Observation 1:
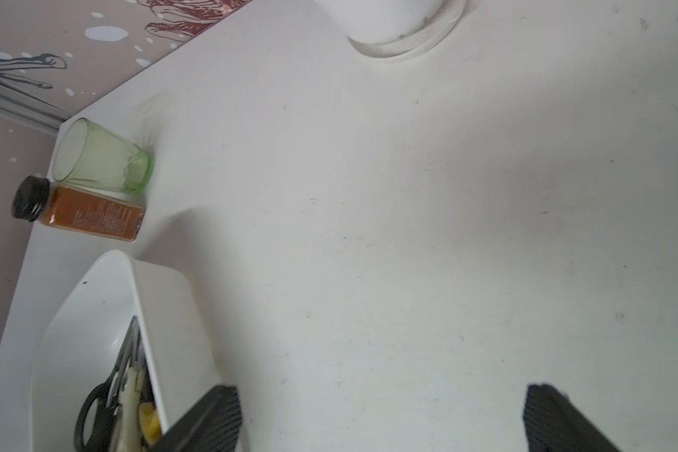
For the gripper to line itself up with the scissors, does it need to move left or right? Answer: left
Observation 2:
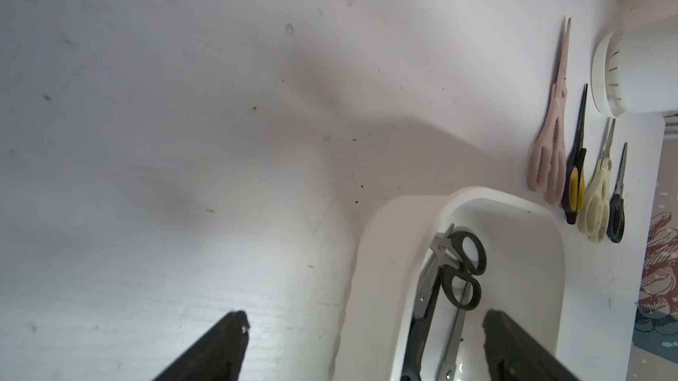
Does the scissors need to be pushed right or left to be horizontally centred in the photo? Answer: left
